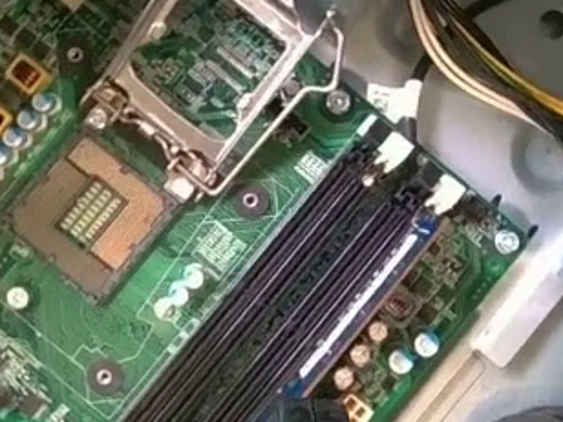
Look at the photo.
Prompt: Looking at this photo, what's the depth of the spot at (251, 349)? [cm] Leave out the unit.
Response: 23.3

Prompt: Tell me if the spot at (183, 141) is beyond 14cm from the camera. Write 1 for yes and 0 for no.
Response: 1

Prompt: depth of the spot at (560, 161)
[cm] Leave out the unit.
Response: 25.2

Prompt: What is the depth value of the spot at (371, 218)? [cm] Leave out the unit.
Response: 23.2

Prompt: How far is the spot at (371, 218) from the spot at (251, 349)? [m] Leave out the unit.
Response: 0.057

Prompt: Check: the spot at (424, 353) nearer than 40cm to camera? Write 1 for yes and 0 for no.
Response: 1

